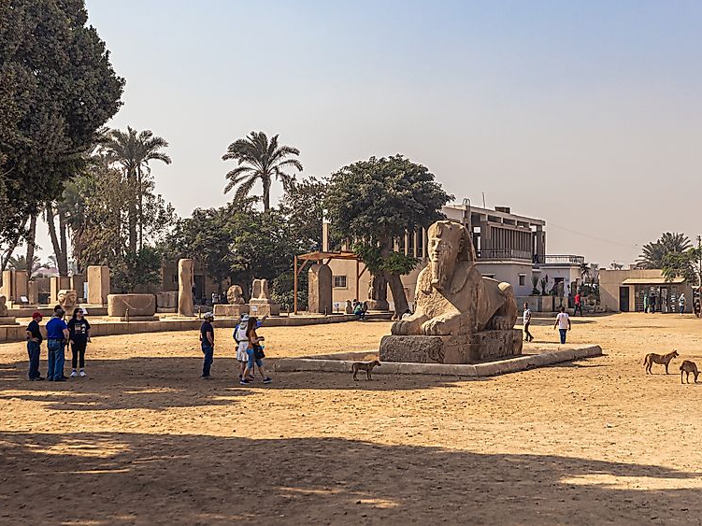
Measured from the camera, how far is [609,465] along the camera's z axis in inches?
348

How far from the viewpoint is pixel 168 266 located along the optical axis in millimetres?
54210

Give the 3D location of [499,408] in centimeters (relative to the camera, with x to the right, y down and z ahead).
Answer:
(211, 207, 1282)

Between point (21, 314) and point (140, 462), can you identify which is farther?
point (21, 314)

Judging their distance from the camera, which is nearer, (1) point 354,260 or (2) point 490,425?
(2) point 490,425

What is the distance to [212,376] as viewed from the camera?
17943 mm

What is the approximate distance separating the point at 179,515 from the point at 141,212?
174 feet

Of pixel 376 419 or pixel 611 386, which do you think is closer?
pixel 376 419

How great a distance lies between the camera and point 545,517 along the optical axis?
688 cm

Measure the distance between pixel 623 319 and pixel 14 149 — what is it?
37.3m

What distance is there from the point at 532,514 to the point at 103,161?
5942 cm

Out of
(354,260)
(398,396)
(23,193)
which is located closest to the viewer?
(398,396)

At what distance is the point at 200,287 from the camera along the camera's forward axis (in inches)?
2409

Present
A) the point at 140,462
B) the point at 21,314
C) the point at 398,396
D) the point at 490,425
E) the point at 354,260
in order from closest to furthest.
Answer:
the point at 140,462
the point at 490,425
the point at 398,396
the point at 21,314
the point at 354,260

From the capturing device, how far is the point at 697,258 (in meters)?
55.8

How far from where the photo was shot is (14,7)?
1839cm

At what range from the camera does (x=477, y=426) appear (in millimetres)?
11262

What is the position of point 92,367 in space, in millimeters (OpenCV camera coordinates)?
(-5673, 2294, 19824)

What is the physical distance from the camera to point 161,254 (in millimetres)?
58119

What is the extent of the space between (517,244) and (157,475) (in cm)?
6147

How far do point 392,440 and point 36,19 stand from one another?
44.5 feet

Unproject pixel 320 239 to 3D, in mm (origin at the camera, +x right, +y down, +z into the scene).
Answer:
(-2040, -1545, 59817)

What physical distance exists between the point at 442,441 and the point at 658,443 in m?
2.39
